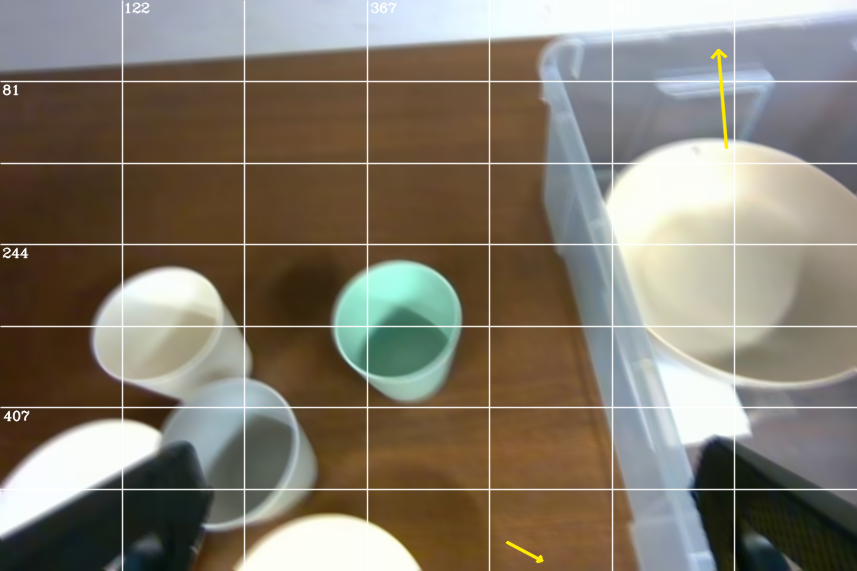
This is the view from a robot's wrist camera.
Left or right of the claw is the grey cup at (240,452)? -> left
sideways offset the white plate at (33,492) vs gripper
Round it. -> left: 26cm
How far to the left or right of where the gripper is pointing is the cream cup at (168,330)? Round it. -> left: 20cm
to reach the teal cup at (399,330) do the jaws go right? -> no
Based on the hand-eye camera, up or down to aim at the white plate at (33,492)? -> down
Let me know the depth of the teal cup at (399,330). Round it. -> 38cm
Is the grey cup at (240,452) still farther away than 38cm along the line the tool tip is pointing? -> no
